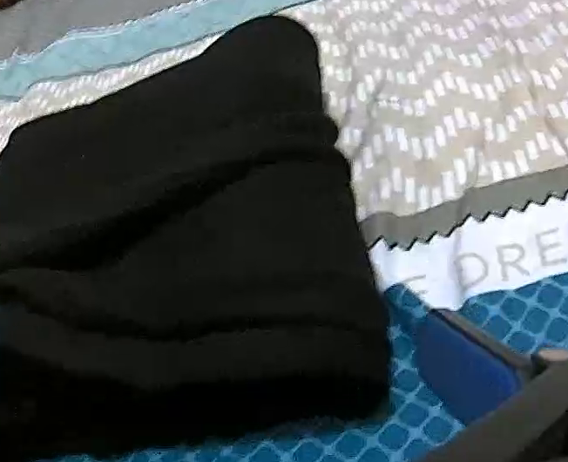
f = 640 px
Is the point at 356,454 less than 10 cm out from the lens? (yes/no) no
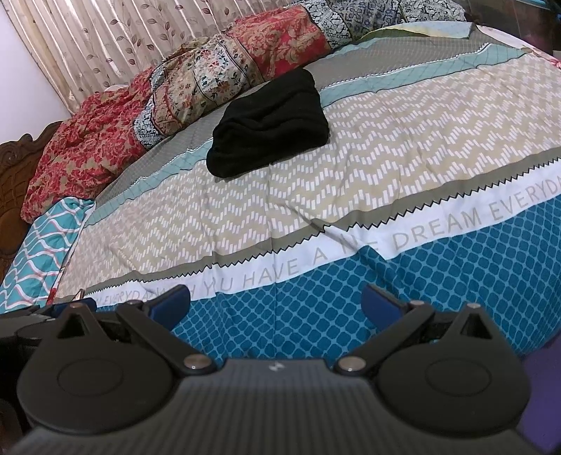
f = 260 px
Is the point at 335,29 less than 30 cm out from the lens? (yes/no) no
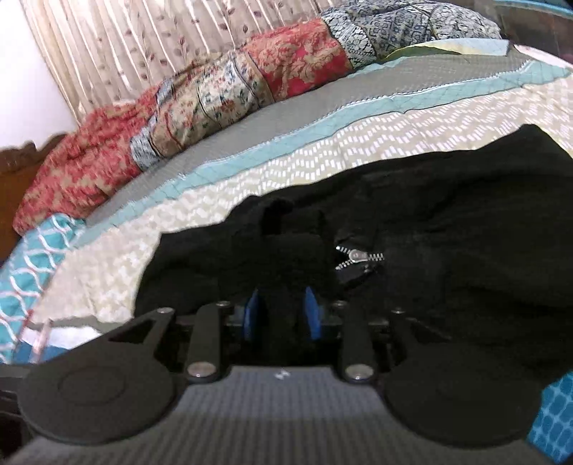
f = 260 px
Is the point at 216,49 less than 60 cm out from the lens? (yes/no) no
